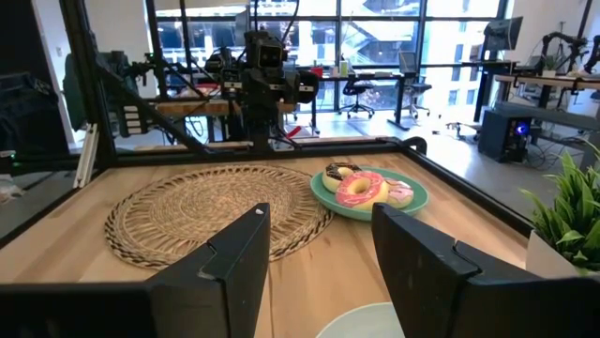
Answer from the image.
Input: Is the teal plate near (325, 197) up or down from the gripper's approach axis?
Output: down
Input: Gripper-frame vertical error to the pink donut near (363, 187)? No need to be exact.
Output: 15cm down
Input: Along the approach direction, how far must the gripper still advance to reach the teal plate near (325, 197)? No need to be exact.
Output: 37cm
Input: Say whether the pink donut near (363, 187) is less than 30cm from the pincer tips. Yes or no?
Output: no
